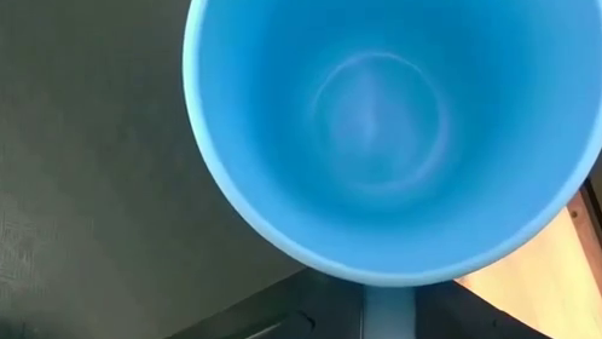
Question: Would a person facing the camera need to reach to their right to get the empty cup @ (x=394, y=121)?
1) no
2) yes
Answer: 1

Question: Would you need to subtract from the tray @ (x=68, y=170)'s x-coordinate to reach the centre's x?
1) yes
2) no
Answer: 2

